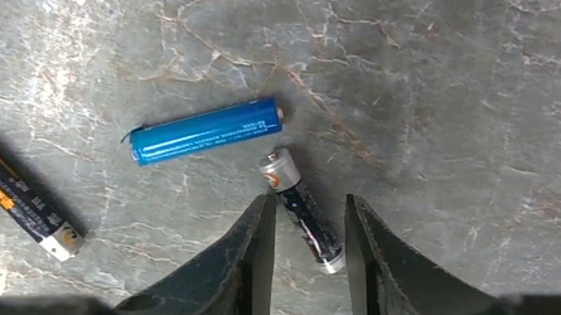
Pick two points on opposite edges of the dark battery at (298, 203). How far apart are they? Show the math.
Physical span ≈ 4.5 cm
Edge pixels: (270, 153), (338, 272)
Span in pixels = √((338 − 270)² + (272 − 153)²) = 137 px
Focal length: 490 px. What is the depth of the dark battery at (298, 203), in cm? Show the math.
Distance from the camera = focal length × physical span ÷ span in pixels = 490 × 4.5 ÷ 137 = 16.1 cm
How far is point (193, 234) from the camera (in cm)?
15.7
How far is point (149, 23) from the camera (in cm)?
13.4
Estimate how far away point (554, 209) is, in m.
0.162
